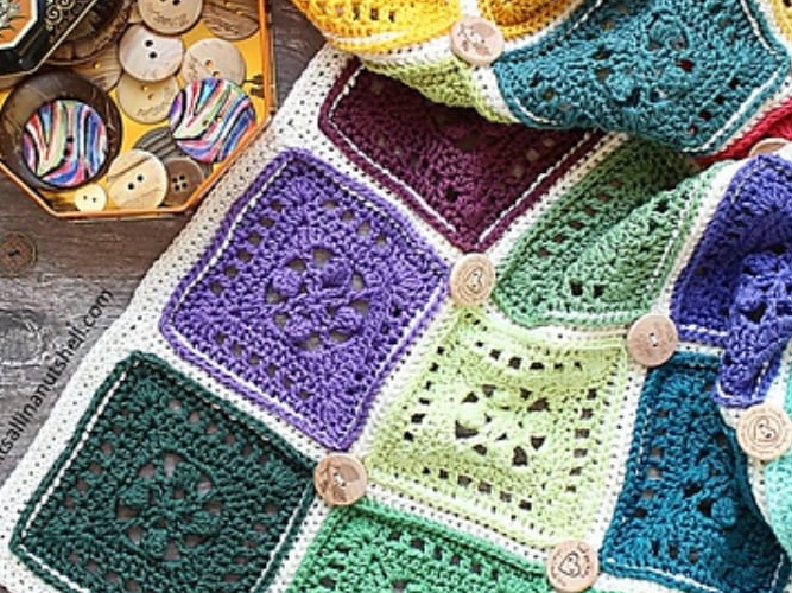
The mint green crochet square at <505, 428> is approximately 11.4 centimetres in width.
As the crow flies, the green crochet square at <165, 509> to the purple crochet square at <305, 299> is 11.9 centimetres.
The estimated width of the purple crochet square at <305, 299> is 11.2 centimetres.
